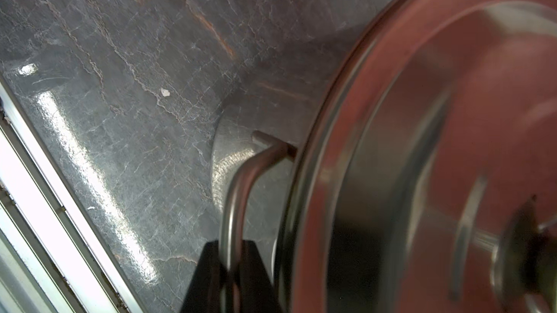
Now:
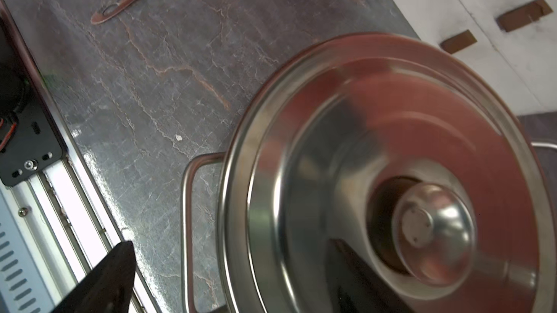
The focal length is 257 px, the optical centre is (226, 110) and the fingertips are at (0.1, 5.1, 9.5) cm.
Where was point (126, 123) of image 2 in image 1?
[90, 68]
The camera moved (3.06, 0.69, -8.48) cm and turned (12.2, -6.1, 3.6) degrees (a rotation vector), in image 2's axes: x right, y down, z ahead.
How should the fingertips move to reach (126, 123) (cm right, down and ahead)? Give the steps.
Match in image 1: (90, 68)
Lens distortion: small
With the camera's turn undone = (90, 68) rotated by (-12.2, 6.1, -3.6) degrees = (124, 131)
Parallax in y = 131 − 123 = 8 px, too small to triangulate
Depth ≈ 33.0 cm
Right of the camera = (x − centre x) × depth ÷ focal length = (126 − 226) × 33.0 ÷ 257 = -12.8 cm
Down from the camera = (y − centre y) × depth ÷ focal length = (123 − 110) × 33.0 ÷ 257 = 1.7 cm
From the fingertips = (right, down, depth) − fingertips = (-12.8, 1.7, 33.0) − (0.1, 5.1, 9.5) = (-12.9, -3.4, 23.5) cm
Between the fingers? no
